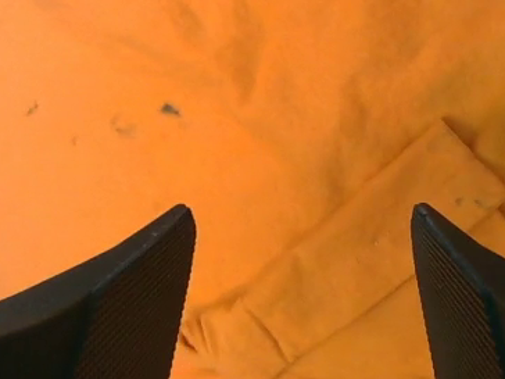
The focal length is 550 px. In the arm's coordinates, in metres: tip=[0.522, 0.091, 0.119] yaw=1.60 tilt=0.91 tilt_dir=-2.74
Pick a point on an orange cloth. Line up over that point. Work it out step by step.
Orange cloth: pixel (319, 22)
Going straight down, the gripper lands at: (402, 180)
Error right in the image ≈ -0.040 m
Error up in the image ≈ 0.070 m
Image right, in the arm's axes = (cos(yaw), sin(yaw)) = (cos(1.60), sin(1.60)) = (-0.029, 1.000)
Image up, in the arm's axes = (-sin(yaw), cos(yaw)) = (-1.000, -0.029)
Move = error right · image right + error up · image up = -0.040 · (-0.029, 1.000) + 0.070 · (-1.000, -0.029) = (-0.069, -0.042) m
Target = tip + move = (0.522, 0.091) + (-0.069, -0.042) = (0.453, 0.049) m
Distance to move = √((-0.069)² + (-0.042)²) = 0.081 m
Lined up to begin with (within 0.02 m)? 0.081 ≥ 0.02, so no
